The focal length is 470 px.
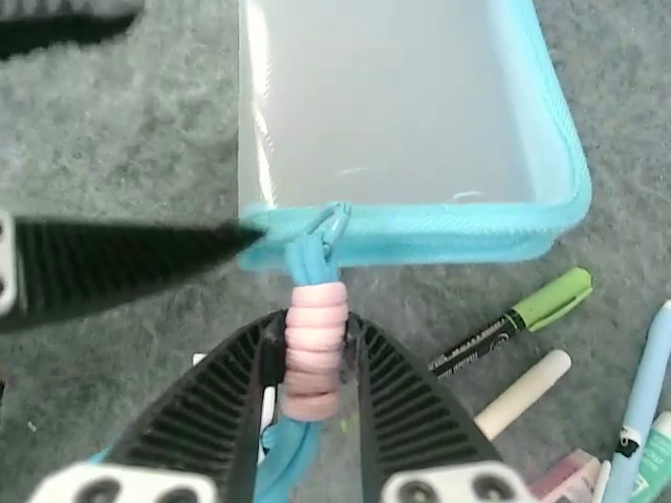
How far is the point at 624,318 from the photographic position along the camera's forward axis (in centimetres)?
24.0

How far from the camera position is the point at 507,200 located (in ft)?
0.786

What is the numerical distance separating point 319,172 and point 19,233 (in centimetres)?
14.9

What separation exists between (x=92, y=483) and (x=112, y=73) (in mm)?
218

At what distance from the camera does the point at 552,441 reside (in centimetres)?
23.4

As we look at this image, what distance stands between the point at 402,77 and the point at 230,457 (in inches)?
8.15

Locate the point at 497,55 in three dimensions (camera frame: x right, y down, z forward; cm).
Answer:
(7.9, -10.2, 24.5)

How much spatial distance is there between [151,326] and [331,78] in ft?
0.496

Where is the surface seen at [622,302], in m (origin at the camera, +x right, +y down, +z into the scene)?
(0.141, 0.026, 0.241)

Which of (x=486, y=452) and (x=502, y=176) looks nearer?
(x=486, y=452)

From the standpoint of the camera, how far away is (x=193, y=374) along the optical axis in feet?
0.336

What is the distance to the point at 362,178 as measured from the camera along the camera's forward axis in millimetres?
236

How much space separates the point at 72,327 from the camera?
0.227m

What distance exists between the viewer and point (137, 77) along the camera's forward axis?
0.770 ft

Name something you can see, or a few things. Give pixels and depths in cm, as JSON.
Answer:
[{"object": "blue pen", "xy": [644, 398], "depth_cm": 23.1}, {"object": "green marker", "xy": [514, 321], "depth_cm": 23.3}, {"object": "cream pen", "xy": [524, 392], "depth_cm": 22.7}]

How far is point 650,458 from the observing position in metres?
0.224

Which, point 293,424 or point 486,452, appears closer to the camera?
point 486,452
